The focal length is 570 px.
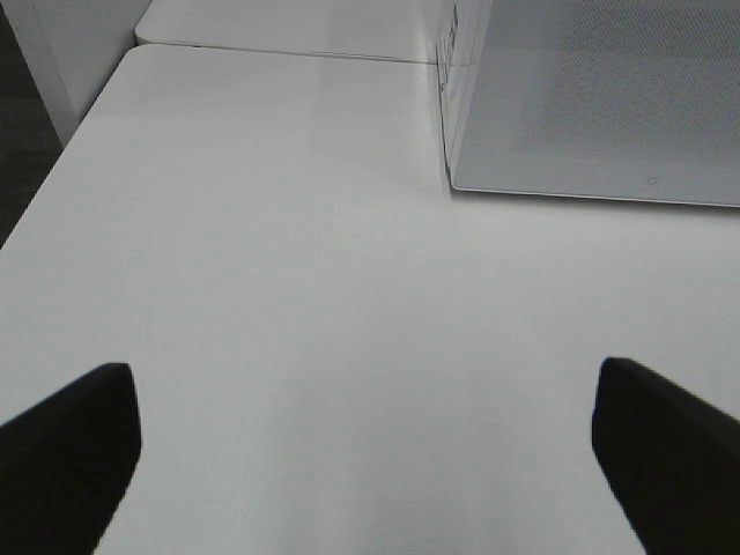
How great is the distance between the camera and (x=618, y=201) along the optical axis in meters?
0.551

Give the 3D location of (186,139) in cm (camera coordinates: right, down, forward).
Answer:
(-18.2, -11.4, 57.8)

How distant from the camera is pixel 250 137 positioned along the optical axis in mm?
588

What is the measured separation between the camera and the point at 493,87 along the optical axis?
0.442m

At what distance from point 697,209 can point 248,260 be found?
42.4cm

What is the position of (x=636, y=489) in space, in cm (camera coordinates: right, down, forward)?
(5.0, 4.4, 10.6)

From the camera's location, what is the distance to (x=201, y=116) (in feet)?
1.992

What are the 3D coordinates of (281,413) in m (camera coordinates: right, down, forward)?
(-0.057, 0.108, 0.382)

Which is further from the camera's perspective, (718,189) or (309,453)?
(718,189)

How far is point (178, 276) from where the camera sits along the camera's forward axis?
45.7 centimetres

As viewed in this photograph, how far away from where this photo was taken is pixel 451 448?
14.69 inches

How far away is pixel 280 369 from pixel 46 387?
0.504 ft

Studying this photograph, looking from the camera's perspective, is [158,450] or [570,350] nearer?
[158,450]

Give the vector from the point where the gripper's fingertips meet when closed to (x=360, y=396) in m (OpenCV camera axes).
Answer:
(-0.005, 0.068, 0.274)

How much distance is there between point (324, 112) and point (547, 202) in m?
0.256

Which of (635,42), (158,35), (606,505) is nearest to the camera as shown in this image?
(606,505)

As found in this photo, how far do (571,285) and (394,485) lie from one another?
22.9 cm

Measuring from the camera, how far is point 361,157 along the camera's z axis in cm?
57.7

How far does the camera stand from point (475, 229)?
516mm

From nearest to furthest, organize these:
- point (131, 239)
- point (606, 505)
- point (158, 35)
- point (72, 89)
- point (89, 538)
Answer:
point (89, 538)
point (606, 505)
point (131, 239)
point (72, 89)
point (158, 35)

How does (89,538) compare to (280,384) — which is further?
(280,384)

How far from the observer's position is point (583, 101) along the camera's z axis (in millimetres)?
454

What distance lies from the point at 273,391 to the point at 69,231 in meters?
0.234

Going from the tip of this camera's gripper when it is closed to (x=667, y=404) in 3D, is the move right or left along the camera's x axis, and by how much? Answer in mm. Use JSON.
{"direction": "right", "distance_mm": 51}

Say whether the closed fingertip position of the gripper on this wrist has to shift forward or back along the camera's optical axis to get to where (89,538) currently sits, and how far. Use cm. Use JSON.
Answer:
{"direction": "back", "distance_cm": 2.0}

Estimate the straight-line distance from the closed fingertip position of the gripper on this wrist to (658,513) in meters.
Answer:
0.056

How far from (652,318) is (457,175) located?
19.9cm
